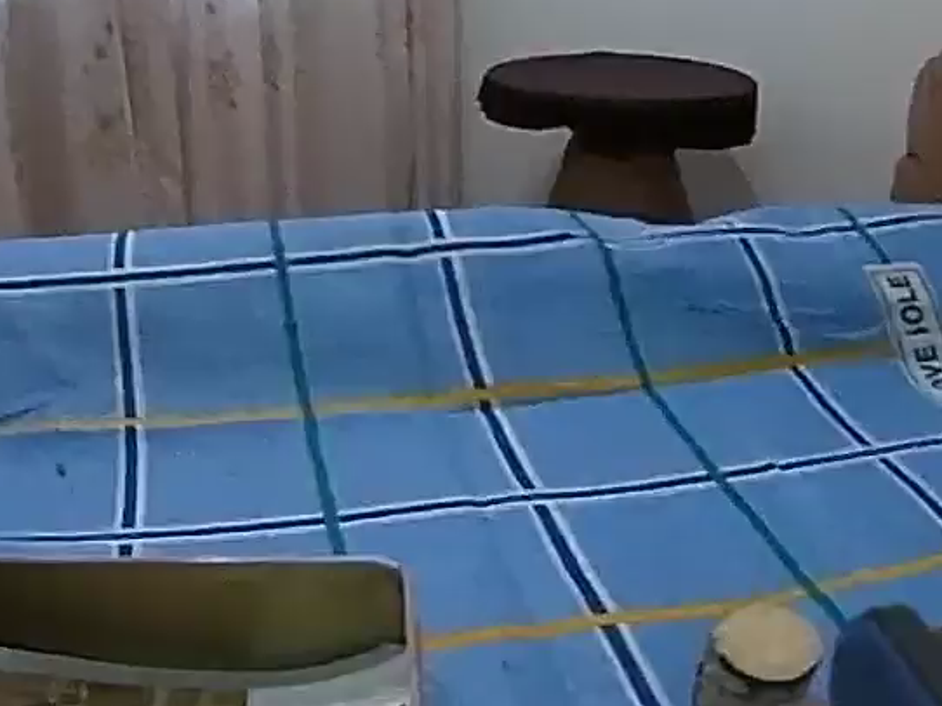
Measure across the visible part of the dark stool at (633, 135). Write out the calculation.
Actual size: about 52.1 cm
Opposite edges: (490, 120), (736, 147)
Apparent size = sqrt((736 - 490)^2 + (147 - 120)^2) = 247 px
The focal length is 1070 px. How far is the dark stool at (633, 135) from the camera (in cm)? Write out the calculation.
Depth = focal length * actual size / apparent size = 1070 * 52.1 / 247 = 225.7 cm
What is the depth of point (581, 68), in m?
2.31
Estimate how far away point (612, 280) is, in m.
0.50
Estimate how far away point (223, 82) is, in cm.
179.2
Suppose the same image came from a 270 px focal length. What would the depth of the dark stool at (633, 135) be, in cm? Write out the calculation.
Depth = focal length * actual size / apparent size = 270 * 52.1 / 247 = 57.0 cm
